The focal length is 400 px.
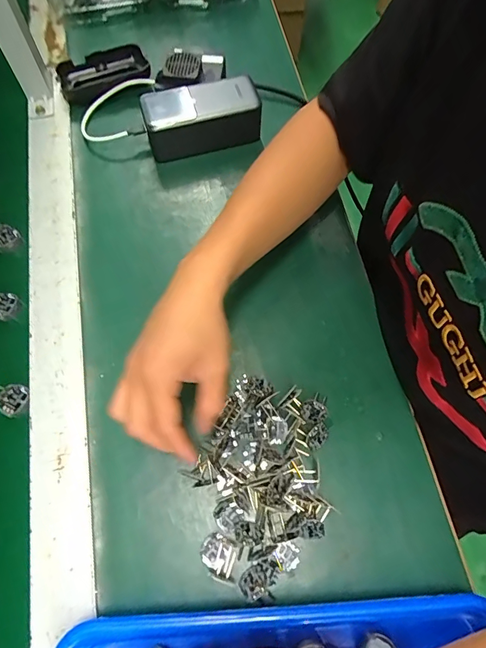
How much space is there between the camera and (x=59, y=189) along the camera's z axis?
1.492 feet

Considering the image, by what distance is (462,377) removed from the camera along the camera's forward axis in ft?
0.925

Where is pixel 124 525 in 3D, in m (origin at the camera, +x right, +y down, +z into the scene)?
(-0.100, 0.169, 0.338)

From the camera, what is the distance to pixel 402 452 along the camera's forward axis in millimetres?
358

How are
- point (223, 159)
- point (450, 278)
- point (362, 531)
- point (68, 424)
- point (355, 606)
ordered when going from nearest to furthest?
1. point (450, 278)
2. point (355, 606)
3. point (362, 531)
4. point (68, 424)
5. point (223, 159)

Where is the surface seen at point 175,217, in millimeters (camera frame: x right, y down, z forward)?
(-75, -118, 449)

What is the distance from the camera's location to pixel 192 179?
0.475 m

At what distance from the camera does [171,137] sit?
44.6 cm

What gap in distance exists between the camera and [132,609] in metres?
0.318

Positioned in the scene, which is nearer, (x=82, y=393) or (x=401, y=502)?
(x=401, y=502)

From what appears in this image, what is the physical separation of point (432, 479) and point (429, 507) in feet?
0.078

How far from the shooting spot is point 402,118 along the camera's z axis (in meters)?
0.287

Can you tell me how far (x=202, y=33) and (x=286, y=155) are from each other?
1.116ft

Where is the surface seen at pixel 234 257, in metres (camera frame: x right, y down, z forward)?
(-0.007, -0.054, 0.327)

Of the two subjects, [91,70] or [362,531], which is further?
[91,70]

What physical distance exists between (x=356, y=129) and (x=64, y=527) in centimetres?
41.0

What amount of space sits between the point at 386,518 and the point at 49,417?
0.306 m

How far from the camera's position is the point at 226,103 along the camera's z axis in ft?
1.449

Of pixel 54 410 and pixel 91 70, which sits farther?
pixel 91 70

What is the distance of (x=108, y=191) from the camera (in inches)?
17.69

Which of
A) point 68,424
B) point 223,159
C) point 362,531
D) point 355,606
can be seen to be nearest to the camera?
point 355,606

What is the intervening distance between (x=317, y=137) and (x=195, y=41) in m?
0.334

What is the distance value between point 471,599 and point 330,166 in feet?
1.222
